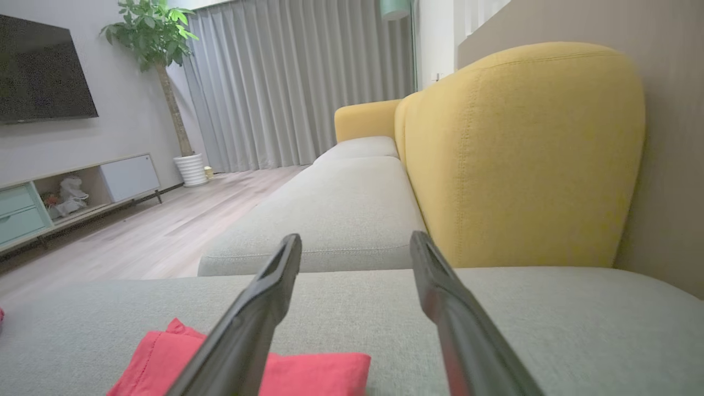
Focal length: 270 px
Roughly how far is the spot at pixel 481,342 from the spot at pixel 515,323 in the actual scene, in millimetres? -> Close to 272 mm.
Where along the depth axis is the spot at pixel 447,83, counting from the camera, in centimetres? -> Depth: 55.3 cm.
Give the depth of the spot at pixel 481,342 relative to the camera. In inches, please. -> Looks like 2.4 in.
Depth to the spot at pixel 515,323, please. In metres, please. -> It's 0.281 m away.
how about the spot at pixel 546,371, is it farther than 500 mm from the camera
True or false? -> False
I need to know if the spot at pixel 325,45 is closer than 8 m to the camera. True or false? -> True
